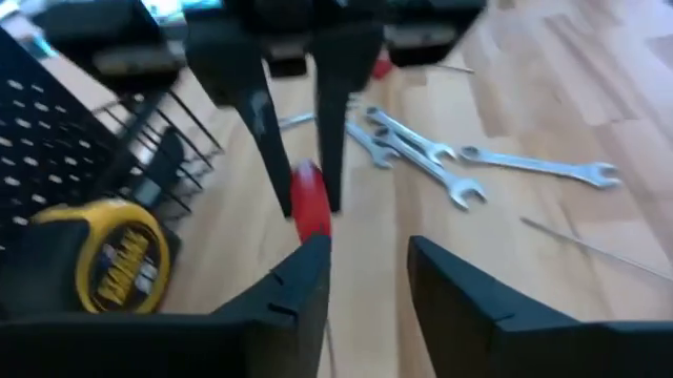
The picture puts pixel (142, 179) at a depth of 35.4 cm.
Pixel (599, 23) is at a depth of 39.8 cm.
Depth-wise, of pixel (582, 139) and pixel (348, 139), the nearer is pixel (582, 139).
Pixel (73, 61) lies at roughly 13.9 cm from the camera.
The distance from the camera to pixel (246, 161) is 41.9 cm.
